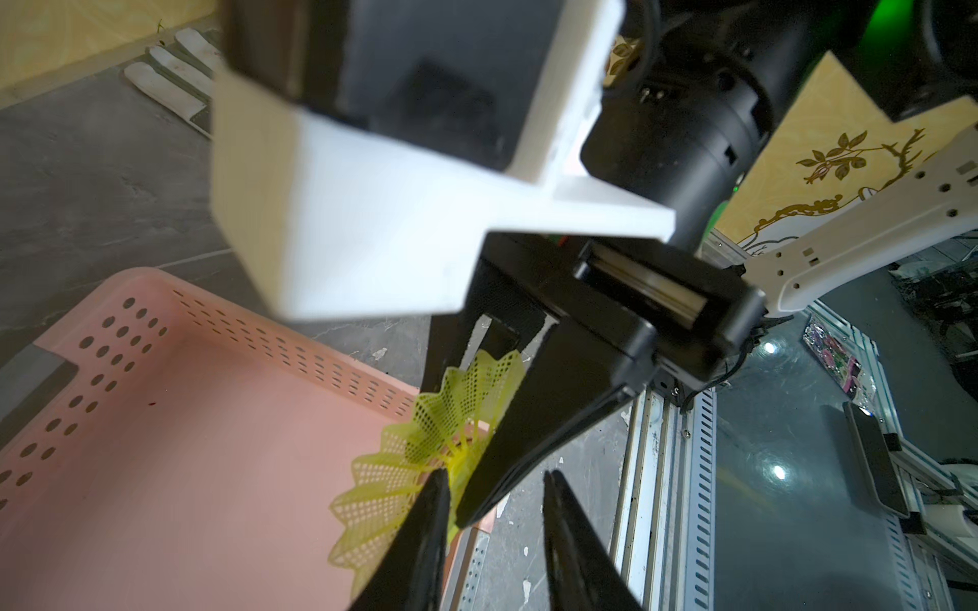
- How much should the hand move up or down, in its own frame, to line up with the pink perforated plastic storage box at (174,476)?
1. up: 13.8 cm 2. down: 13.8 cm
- 2.
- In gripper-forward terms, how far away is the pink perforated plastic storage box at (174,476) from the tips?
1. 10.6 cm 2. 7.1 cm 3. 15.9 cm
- 1.
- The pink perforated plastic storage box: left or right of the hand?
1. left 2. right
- 1.
